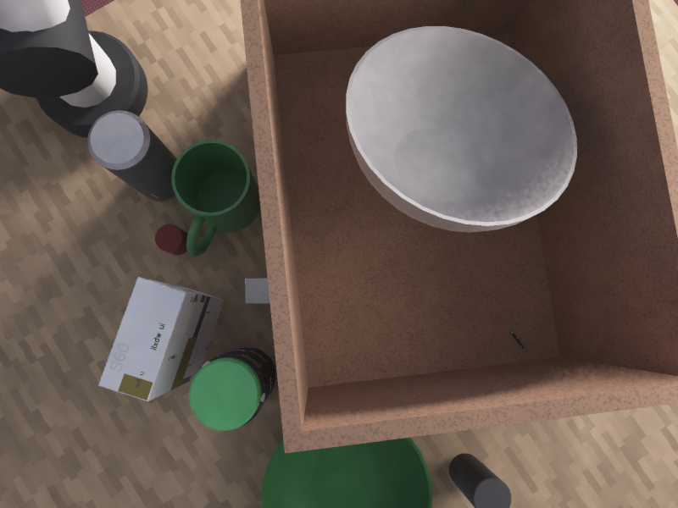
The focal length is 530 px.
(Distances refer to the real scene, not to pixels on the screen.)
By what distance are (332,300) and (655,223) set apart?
0.310m

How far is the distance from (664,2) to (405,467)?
62.1cm

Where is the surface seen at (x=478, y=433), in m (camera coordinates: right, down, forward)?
(0.149, 0.192, 0.563)

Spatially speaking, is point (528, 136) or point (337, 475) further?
point (337, 475)

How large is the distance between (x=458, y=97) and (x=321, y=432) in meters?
0.328

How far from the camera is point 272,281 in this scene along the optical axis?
0.355m

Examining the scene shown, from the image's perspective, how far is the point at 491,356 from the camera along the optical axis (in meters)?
0.570

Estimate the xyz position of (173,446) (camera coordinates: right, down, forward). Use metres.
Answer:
(-0.173, 0.201, 0.549)

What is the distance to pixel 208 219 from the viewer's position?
0.505 metres

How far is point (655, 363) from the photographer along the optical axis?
409 millimetres

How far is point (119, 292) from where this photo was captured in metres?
0.566

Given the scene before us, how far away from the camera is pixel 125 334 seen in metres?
0.400

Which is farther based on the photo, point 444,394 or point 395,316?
point 395,316

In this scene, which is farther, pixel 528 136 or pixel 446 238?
pixel 446 238

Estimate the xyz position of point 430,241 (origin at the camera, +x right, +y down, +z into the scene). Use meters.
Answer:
(0.101, -0.014, 0.583)

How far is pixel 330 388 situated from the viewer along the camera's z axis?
1.756ft

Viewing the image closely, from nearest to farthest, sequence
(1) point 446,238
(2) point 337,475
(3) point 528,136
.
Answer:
1. (3) point 528,136
2. (2) point 337,475
3. (1) point 446,238

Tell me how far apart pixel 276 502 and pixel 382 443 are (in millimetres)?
120

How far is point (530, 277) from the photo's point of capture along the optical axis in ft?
1.911

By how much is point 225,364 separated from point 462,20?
0.439 m

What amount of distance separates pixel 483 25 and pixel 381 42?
0.216 m

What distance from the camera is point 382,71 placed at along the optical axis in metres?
0.460

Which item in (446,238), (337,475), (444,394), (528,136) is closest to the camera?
(444,394)
